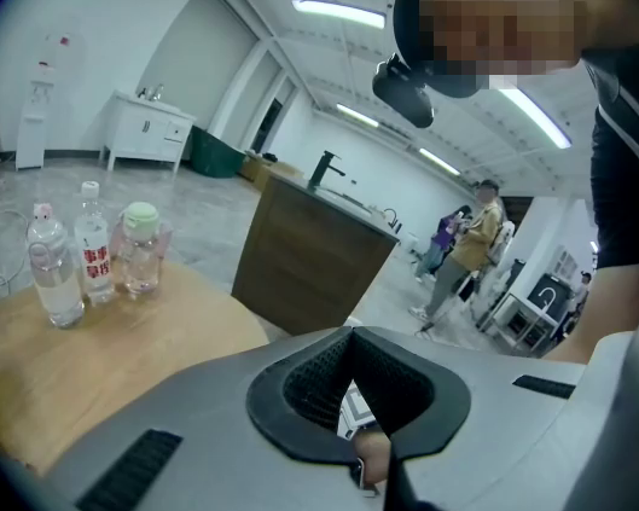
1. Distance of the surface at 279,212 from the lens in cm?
59
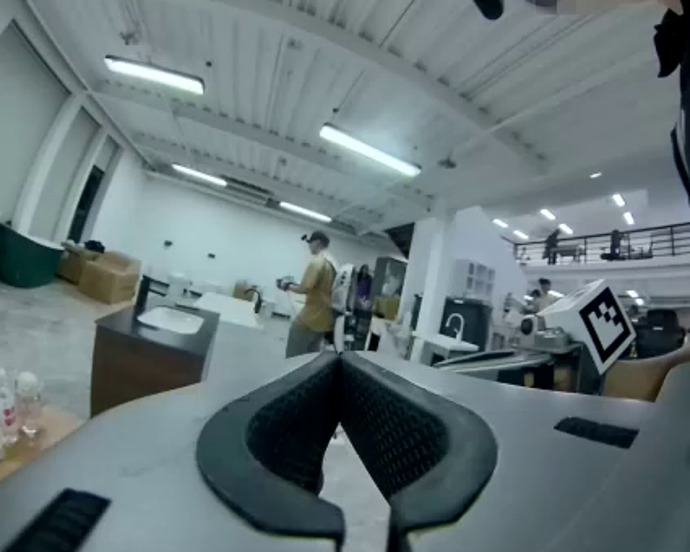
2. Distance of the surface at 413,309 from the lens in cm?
394
